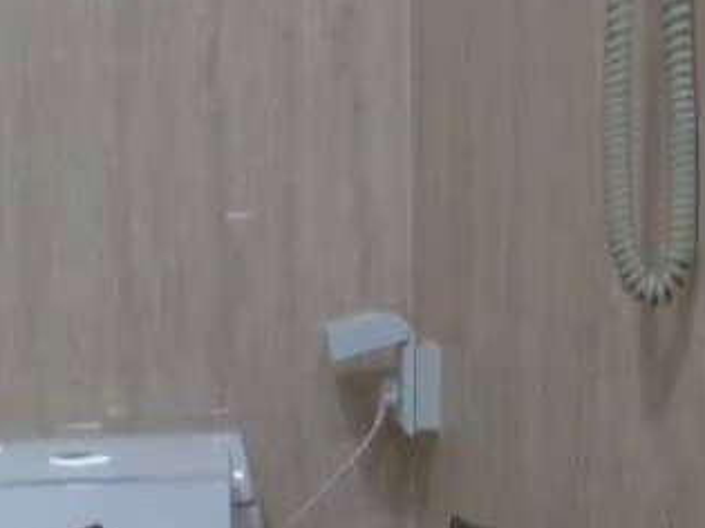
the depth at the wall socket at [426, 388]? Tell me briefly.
The wall socket at [426, 388] sits 97.5 centimeters from the camera.
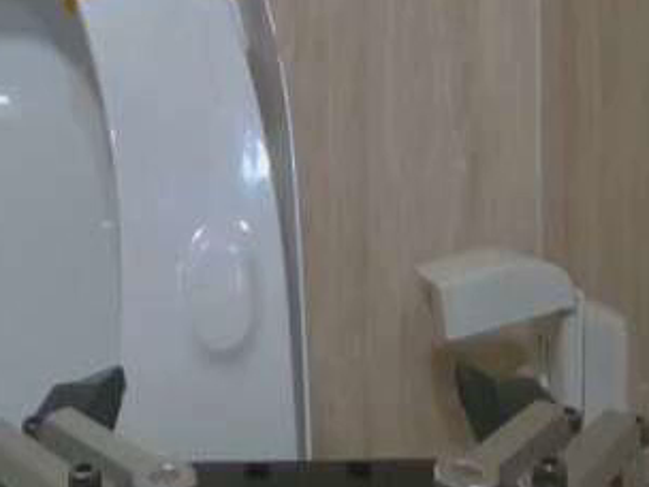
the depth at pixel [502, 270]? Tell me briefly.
Pixel [502, 270] sits 59.3 centimeters from the camera.
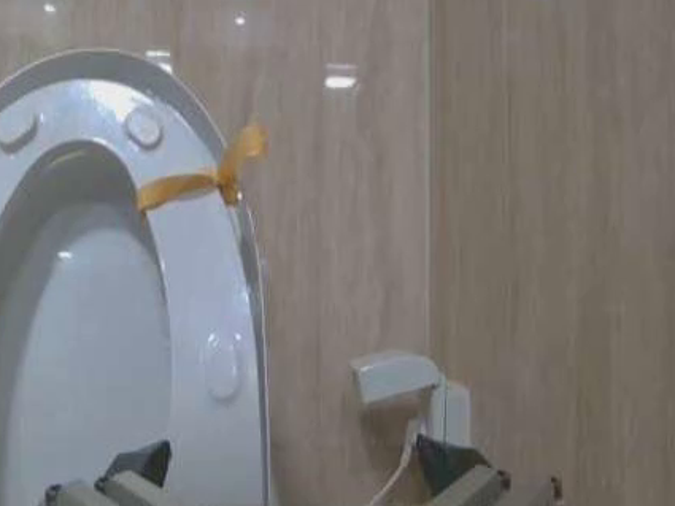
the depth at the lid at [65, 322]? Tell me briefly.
The lid at [65, 322] sits 50.9 centimeters from the camera.
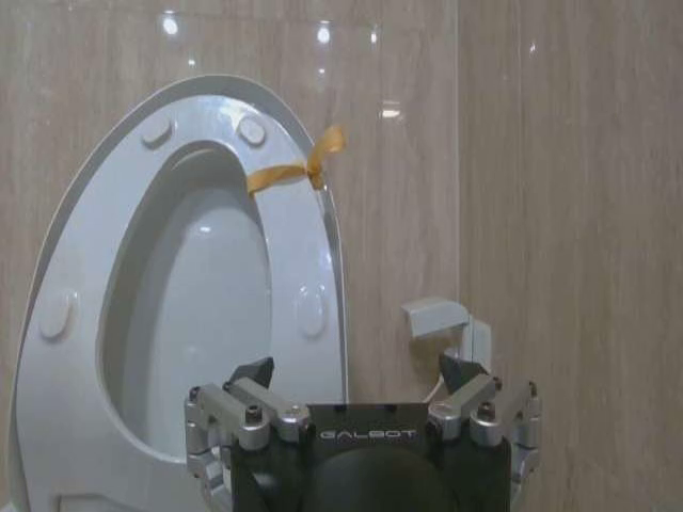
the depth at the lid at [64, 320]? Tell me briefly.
The lid at [64, 320] sits 38.6 centimeters from the camera.
